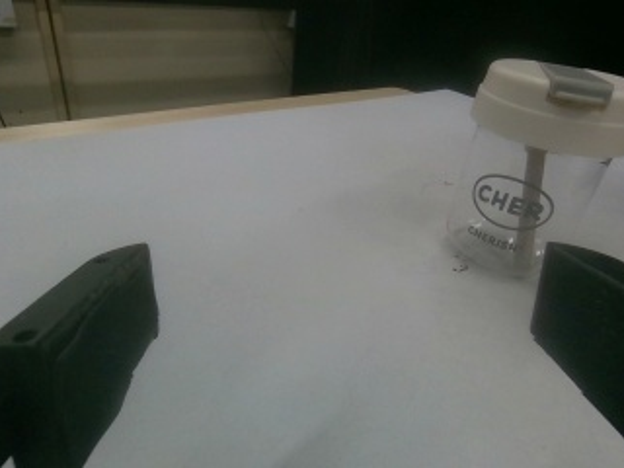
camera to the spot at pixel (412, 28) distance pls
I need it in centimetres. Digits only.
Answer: 100.7
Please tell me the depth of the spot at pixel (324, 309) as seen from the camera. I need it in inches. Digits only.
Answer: 8.8
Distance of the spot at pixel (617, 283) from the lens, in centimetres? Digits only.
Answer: 7.2
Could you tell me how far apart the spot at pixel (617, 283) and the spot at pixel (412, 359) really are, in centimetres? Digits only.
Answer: 13.8
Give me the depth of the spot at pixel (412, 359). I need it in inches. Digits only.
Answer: 7.9
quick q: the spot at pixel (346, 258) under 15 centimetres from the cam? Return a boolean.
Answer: false
